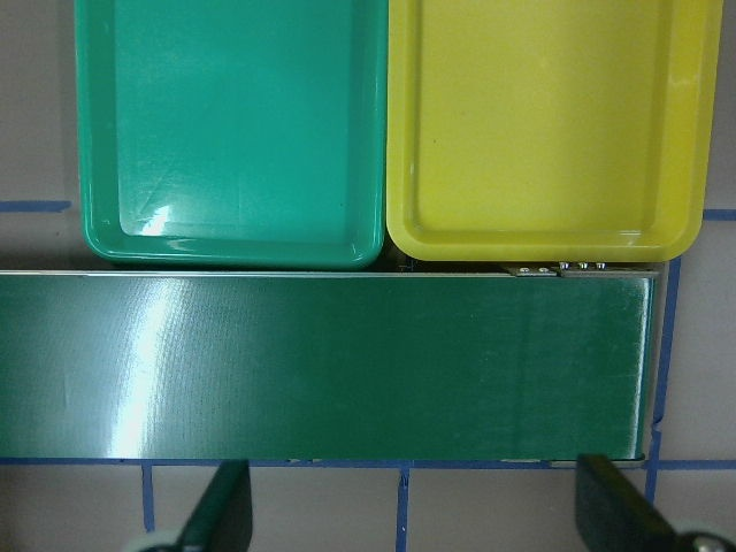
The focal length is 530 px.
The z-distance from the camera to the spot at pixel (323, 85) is 0.451 m.
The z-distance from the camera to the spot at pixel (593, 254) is 0.449 m.
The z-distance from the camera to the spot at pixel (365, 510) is 0.516 m.
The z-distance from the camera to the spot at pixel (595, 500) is 0.132 m.
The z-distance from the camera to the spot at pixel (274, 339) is 0.416 m.
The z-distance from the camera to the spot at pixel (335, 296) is 0.411 m.
